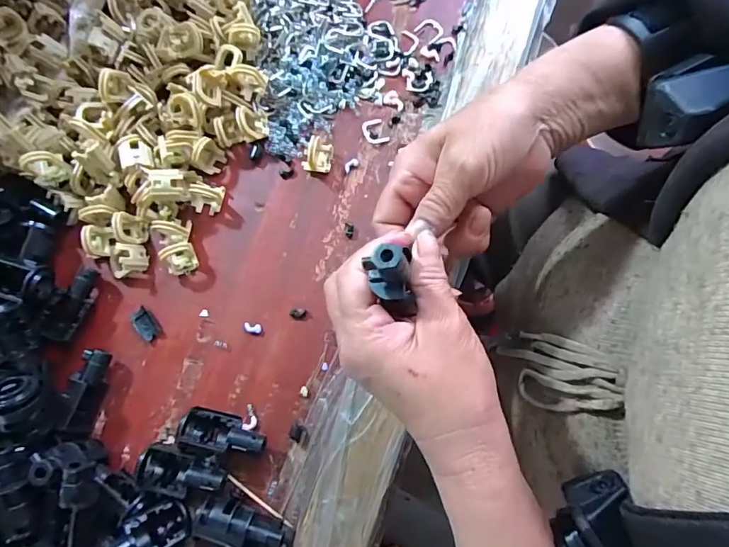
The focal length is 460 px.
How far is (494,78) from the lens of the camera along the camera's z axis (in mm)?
326

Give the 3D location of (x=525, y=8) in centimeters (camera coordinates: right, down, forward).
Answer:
(11.8, -19.5, 33.6)

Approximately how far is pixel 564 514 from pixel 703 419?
10.3 cm

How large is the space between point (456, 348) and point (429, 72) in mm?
232

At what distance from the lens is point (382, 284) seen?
0.209 m

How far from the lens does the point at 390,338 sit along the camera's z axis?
204 millimetres

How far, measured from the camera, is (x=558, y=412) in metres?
0.272

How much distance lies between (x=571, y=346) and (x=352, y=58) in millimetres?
254

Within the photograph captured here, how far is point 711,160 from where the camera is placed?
181 mm

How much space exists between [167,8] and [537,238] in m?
0.358

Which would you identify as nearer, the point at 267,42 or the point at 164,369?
the point at 164,369

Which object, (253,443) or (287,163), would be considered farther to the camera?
(287,163)

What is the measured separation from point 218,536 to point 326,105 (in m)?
0.293

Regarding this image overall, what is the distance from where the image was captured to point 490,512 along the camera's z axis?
0.617 ft

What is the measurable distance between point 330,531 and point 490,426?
0.435 ft

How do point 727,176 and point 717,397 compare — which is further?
point 727,176

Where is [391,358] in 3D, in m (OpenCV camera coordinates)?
(0.012, 0.037, 0.200)

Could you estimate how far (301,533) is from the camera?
0.272m

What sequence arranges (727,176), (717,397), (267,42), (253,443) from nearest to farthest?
(717,397), (727,176), (253,443), (267,42)

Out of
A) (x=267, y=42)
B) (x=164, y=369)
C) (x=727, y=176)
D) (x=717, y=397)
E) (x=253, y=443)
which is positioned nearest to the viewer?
(x=717, y=397)

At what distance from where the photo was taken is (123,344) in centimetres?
31.9

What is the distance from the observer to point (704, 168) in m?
0.185

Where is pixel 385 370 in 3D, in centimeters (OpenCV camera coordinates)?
(0.9, 4.2, 20.1)
